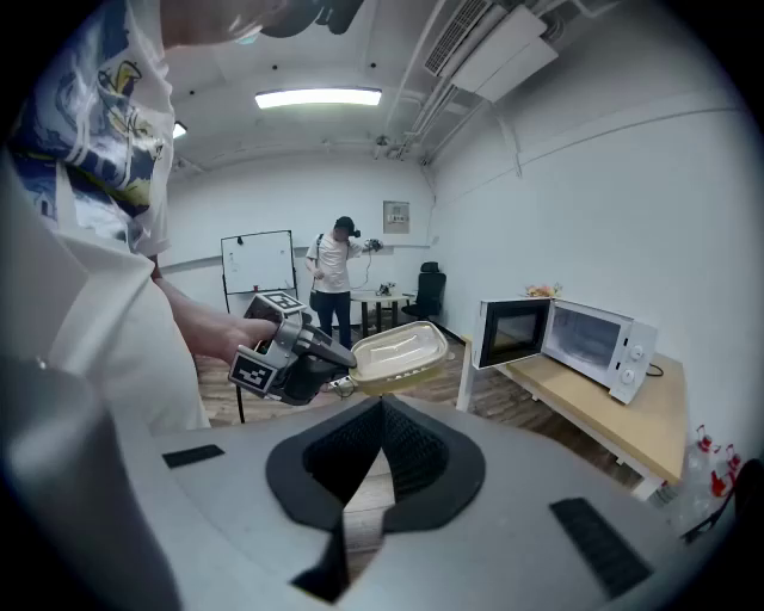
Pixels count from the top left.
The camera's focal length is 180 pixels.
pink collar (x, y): no pink collar in this image
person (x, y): (333, 277)
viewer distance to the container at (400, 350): 1.0 feet
